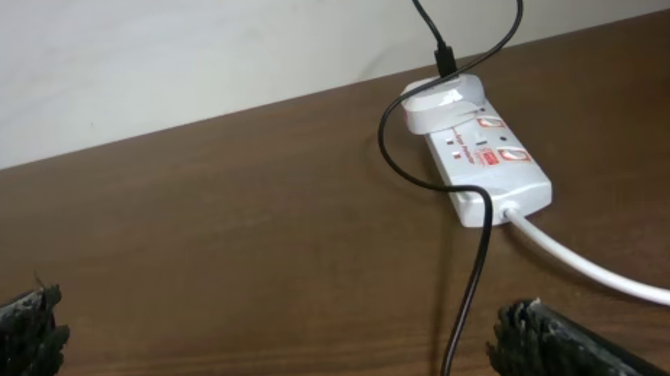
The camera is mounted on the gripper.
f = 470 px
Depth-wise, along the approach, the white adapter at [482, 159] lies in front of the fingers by 25.5 cm.
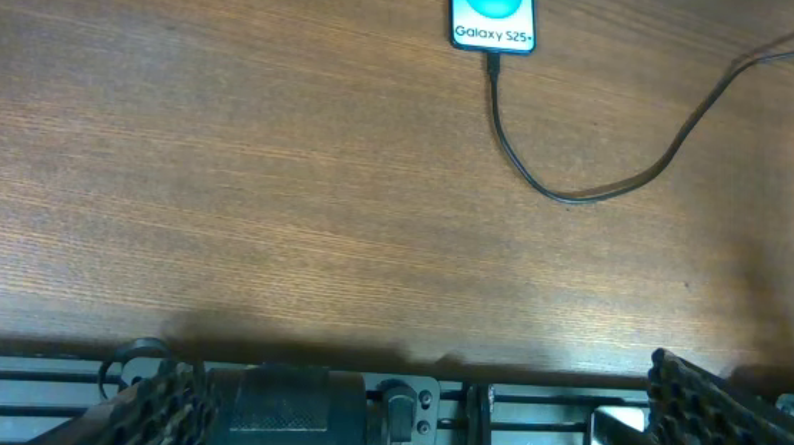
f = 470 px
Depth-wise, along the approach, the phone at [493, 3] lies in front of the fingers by 36.6 cm.
